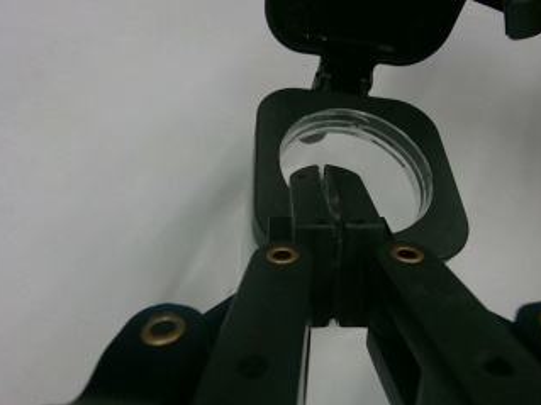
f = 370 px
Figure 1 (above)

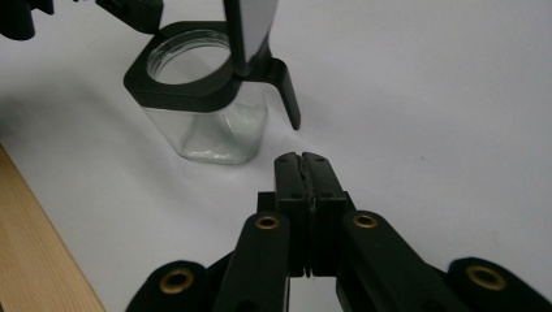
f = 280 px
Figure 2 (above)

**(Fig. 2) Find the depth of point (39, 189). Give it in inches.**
10

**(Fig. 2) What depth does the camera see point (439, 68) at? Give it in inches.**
10

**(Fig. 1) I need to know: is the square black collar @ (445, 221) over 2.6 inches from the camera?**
yes

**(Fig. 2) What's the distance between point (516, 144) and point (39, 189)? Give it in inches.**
15

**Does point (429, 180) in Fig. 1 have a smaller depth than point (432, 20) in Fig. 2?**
yes

